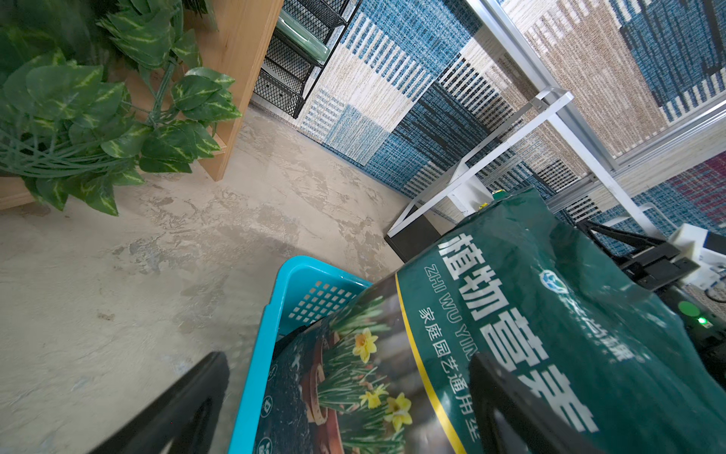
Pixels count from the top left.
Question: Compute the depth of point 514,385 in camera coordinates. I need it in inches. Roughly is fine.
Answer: about 3 inches

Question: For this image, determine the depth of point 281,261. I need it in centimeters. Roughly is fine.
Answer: about 39 centimeters

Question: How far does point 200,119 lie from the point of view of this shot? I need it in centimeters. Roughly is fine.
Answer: about 22 centimeters

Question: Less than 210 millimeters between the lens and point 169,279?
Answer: no

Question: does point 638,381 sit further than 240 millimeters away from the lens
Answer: no

